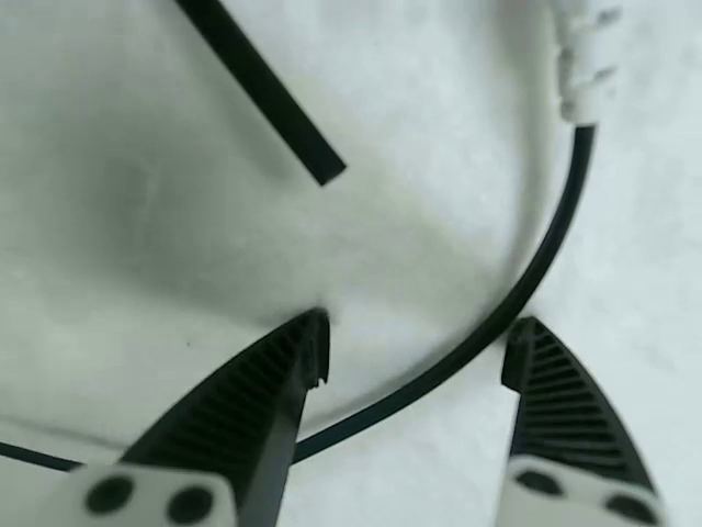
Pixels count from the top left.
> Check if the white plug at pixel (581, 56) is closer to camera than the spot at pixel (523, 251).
yes
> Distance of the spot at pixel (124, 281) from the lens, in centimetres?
11.2 cm
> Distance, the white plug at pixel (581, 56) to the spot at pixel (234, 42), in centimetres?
5.2 cm
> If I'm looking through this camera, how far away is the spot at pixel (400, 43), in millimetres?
78 mm
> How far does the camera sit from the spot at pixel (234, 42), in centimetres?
7.7 cm
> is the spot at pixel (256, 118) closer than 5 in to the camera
yes
